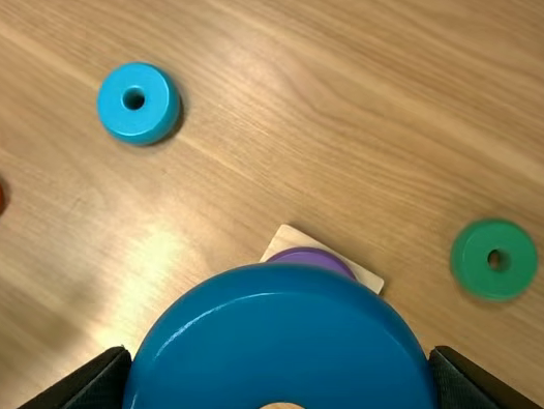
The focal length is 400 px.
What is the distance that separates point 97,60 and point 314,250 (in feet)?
0.774

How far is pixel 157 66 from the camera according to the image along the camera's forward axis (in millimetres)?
329

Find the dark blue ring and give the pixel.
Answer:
(284,334)

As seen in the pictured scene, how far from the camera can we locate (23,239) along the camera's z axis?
1.053 feet

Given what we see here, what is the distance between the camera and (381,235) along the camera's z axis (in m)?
0.301

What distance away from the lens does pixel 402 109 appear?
1.018ft

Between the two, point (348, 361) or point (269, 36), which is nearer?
point (348, 361)

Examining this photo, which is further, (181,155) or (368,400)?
(181,155)

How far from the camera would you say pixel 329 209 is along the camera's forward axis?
12.04 inches

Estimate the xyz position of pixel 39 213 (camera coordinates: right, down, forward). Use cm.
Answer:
(-18.6, 0.8, 32.3)

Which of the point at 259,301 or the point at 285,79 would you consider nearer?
the point at 259,301

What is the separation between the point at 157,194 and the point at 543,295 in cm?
30.0

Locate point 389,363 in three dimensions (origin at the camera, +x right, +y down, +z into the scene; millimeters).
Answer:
(23, 31, 77)

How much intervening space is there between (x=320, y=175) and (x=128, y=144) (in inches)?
6.03

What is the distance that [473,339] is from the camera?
0.287 m

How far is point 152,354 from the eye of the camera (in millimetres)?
78

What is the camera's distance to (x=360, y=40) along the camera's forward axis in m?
0.319

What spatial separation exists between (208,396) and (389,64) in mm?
298
